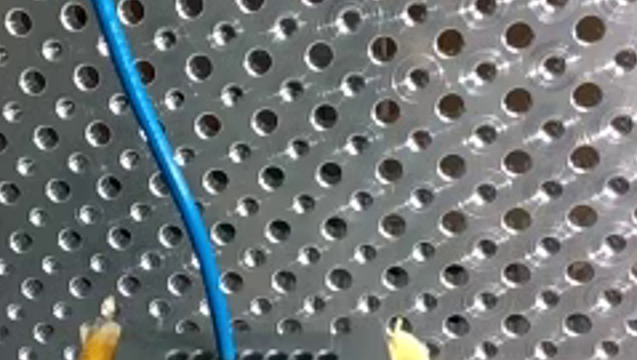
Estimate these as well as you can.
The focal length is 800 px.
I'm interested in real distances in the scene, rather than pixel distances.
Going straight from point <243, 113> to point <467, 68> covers 7.3 centimeters.
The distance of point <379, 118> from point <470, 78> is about 3.1 centimeters.
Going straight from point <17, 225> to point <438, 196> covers 15.5 centimeters.
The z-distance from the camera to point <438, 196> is 27.6 centimeters.
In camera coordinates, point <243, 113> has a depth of 27.2 centimeters.
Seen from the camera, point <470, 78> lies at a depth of 26.1 centimeters.
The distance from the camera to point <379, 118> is 27.0 centimeters.
